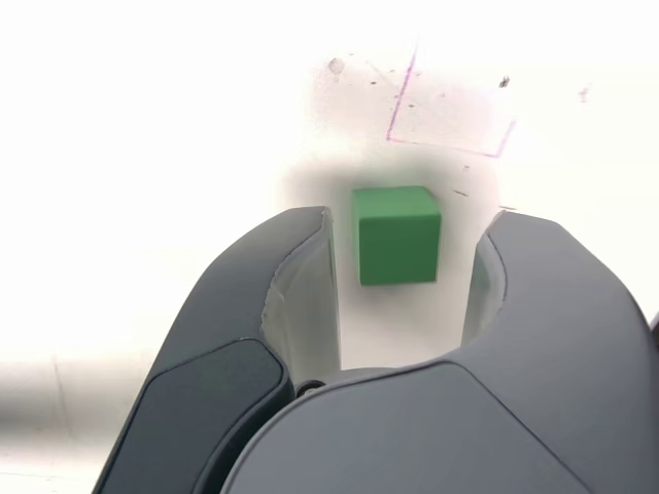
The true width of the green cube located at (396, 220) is 4.2 cm.
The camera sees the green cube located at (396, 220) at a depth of 19.2 cm.
